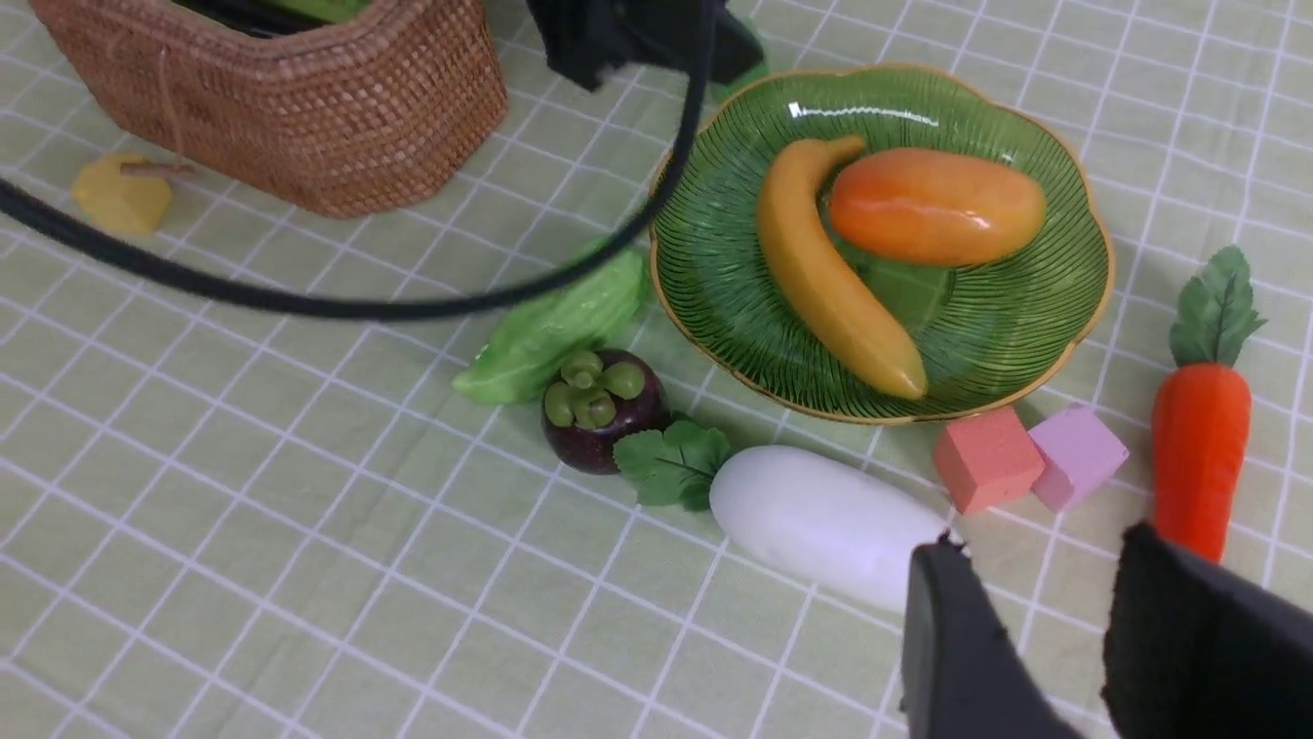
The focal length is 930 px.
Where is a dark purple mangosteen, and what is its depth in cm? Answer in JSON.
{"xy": [603, 403], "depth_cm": 43.9}
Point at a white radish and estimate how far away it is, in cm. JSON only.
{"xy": [823, 521], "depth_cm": 41.8}
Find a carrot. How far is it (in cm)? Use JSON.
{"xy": [1205, 401], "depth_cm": 44.9}
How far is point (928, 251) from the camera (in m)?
0.49
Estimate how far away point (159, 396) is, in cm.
52.2
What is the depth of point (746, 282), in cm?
54.0
